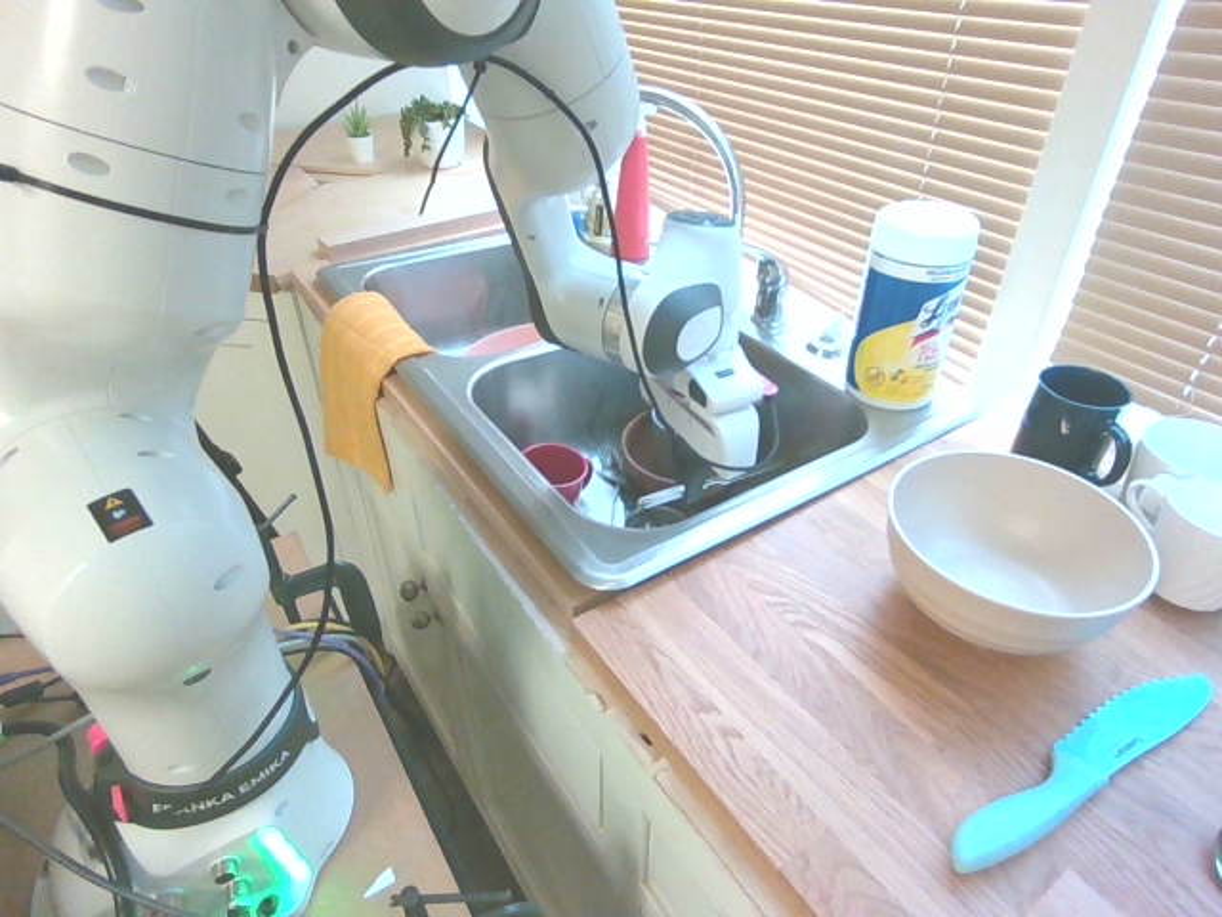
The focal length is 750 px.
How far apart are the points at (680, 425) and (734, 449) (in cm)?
9.9
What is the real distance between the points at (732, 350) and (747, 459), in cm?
11.3
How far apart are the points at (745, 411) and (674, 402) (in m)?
0.105
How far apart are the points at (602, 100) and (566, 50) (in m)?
0.043
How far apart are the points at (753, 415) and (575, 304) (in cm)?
21.4
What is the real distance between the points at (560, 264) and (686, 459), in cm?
28.8
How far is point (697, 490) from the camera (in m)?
0.902
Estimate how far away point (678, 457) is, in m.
0.896
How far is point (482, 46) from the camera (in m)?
0.350
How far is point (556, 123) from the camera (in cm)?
48.1
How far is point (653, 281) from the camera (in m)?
0.668
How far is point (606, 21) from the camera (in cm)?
45.5
